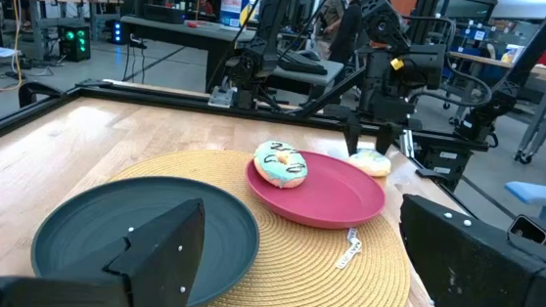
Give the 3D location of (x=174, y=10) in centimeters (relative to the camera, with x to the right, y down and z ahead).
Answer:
(-35.1, -51.1, 111.4)

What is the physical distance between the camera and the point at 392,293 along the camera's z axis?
0.312 m

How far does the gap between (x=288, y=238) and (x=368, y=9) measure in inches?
16.70

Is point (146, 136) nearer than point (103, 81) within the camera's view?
Yes

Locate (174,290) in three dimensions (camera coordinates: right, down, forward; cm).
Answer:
(-2.5, 3.5, 8.1)

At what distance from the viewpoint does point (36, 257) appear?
0.249 m

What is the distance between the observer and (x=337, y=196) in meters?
0.462

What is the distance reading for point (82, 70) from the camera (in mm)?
3466

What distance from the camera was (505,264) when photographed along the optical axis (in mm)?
64

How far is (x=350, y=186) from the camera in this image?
0.491 m

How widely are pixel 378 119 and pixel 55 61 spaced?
13.875 ft

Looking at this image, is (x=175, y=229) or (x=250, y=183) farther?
(x=250, y=183)

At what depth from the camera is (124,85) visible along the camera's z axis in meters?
0.784

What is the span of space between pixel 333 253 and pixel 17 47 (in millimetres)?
4421

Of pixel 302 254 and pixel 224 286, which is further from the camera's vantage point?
pixel 302 254

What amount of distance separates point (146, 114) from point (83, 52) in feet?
12.777

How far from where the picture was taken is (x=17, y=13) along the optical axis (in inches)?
134.30
